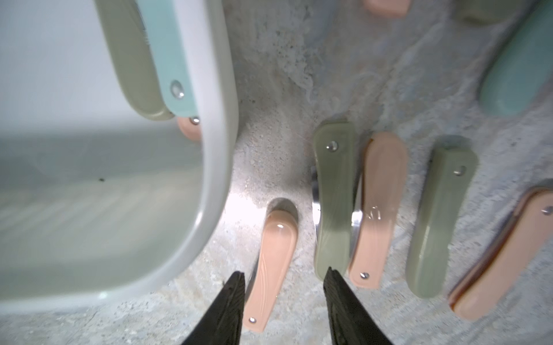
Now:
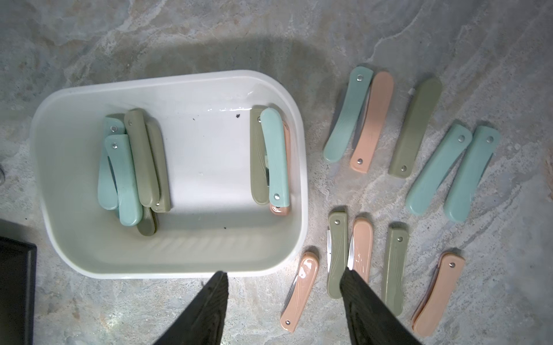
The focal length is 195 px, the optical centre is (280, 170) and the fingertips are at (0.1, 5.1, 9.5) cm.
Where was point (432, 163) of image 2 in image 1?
out of view
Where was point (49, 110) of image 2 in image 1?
out of view
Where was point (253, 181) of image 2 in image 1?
[122, 62]
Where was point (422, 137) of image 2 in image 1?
out of view
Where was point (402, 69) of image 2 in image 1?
out of view
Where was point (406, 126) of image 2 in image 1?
out of view
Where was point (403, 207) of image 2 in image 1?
[471, 103]
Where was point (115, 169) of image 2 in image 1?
out of view
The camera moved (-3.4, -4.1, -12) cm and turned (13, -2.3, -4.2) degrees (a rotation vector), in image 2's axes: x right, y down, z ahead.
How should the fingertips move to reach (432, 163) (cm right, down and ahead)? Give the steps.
In image 1: out of view, so can't triangulate
Depth ≈ 20.8 cm
Right of the camera = (x - centre x) × depth / focal length = (432 - 280) × 20.8 / 195 = 16.2 cm
Down from the camera = (y - centre y) × depth / focal length = (163 - 170) × 20.8 / 195 = -0.7 cm
From the fingertips = (right, down, depth) - fingertips = (16.2, -0.7, 20.8) - (0.1, 5.1, 9.5) = (16.1, -5.8, 11.3) cm
Between the fingers? no
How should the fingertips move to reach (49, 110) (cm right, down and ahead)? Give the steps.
In image 1: out of view, so can't triangulate
Depth ≈ 19.0 cm
Right of the camera ≈ -22.6 cm
Down from the camera ≈ -5.5 cm
From the fingertips = (right, down, depth) - fingertips = (-22.6, -5.5, 19.0) - (0.1, 5.1, 9.5) = (-22.7, -10.6, 9.5) cm
Between the fingers? no
